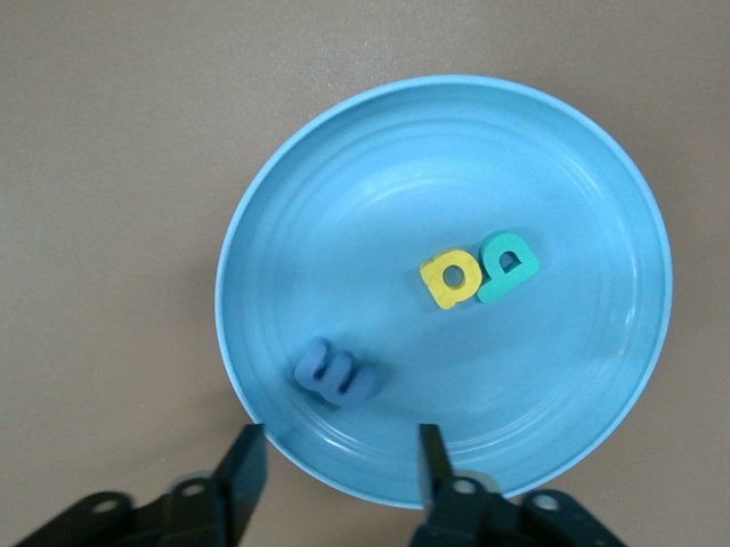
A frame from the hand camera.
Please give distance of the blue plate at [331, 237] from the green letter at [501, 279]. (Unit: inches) roughly 3.2 inches
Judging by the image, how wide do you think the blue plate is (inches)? roughly 7.6 inches
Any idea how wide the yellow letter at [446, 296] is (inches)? roughly 1.0 inches
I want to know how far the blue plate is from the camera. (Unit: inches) roughly 7.9 inches
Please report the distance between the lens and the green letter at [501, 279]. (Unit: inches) roughly 8.0 inches
